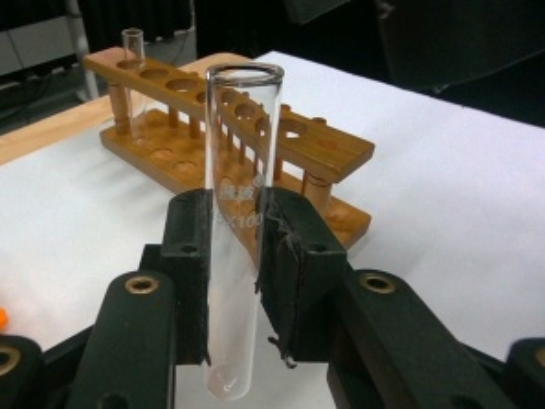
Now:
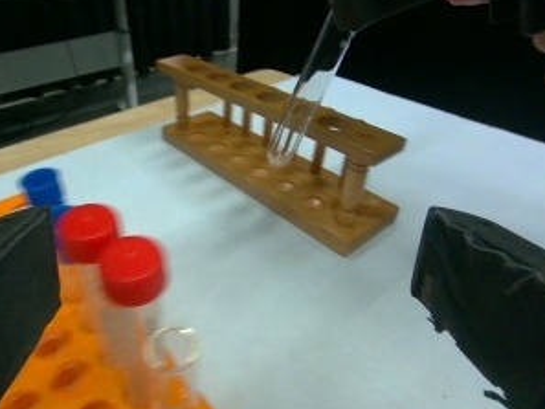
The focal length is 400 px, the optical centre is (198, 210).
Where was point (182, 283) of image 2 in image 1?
hidden
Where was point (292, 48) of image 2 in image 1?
[254, 24]
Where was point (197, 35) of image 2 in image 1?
[155, 15]
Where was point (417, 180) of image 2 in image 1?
[388, 177]
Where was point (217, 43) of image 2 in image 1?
[177, 22]
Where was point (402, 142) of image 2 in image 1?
[371, 148]
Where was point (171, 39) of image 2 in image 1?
[128, 21]
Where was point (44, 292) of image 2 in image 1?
on the gripper
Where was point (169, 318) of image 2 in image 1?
hidden
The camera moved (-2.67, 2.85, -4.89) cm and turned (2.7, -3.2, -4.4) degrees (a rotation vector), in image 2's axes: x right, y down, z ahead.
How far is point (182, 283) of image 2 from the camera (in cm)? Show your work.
Match in image 1: hidden, so can't triangulate
Depth ~ 27.5 cm
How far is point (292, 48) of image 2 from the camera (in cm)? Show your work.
Match in image 1: (254, 24)
Lens distortion: small
Without the rotation = (254, 24) rotated by (-2.7, 3.2, 4.4) degrees = (289, 50)
Parallax in x = 289 - 292 = -3 px, too small to triangulate
Depth ~ 132.4 cm
